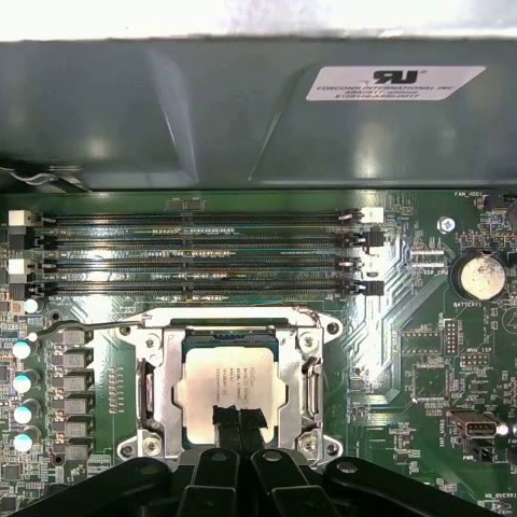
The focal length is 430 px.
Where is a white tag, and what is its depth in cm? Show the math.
Pixel: (338, 83)
Edge pixels: (313, 83), (465, 83)
Size in pixels = 465 - 313 = 152 px
True size ≈ 3.0 cm
Distance = focal length · true size / size in pixels = 430 · 3.0 / 152 = 8.5 cm
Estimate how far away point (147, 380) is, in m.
0.193
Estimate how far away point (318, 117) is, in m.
0.105
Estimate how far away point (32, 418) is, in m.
0.195
